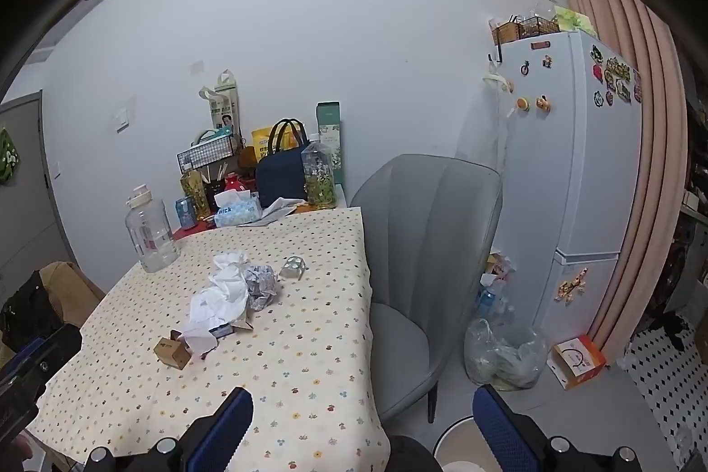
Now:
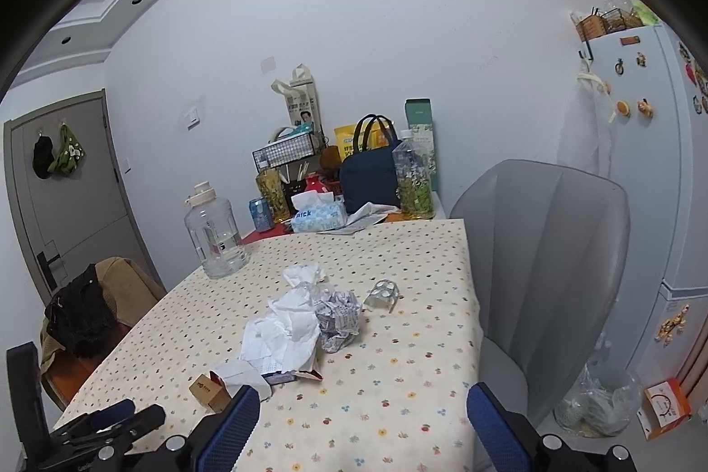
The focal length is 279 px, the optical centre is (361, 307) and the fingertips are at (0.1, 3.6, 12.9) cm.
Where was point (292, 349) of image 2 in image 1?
[230, 308]
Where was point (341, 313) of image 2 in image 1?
[263, 278]
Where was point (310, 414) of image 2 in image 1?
[247, 352]
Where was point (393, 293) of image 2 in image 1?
[301, 265]
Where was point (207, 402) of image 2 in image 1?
[170, 355]
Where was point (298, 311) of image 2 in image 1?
[232, 281]
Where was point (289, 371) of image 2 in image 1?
[229, 322]
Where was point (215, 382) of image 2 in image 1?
[175, 340]
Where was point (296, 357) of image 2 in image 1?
[233, 312]
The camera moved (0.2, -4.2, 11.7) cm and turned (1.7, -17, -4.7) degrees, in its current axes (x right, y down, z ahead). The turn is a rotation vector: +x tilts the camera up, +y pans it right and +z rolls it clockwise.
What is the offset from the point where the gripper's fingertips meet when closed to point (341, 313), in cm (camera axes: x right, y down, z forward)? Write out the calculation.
Match in image 1: (263, 278)
Lens distortion: too large to triangulate
Depth by eye ≈ 29.3 cm
Right of the camera = (x − centre x) × depth ÷ focal length = (341 − 361) × 29.3 ÷ 279 = -2.1 cm
Down from the camera = (y − centre y) × depth ÷ focal length = (313 − 307) × 29.3 ÷ 279 = 0.6 cm
Offset = (right, down, depth) − fingertips = (-2.1, 0.6, 29.3) − (0.1, 3.6, 12.9) = (-2.2, -3.0, 16.4) cm
Would closing now pinch that exact spot? no
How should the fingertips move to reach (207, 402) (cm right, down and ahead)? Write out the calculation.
Match in image 1: (170, 355)
Lens distortion: too large to triangulate
Depth by eye ≈ 24.5 cm
Right of the camera ≈ -16.0 cm
Down from the camera ≈ 9.8 cm
Offset = (right, down, depth) − fingertips = (-16.0, 9.8, 24.5) − (0.1, 3.6, 12.9) = (-16.1, 6.2, 11.6) cm
Would closing now pinch that exact spot? no
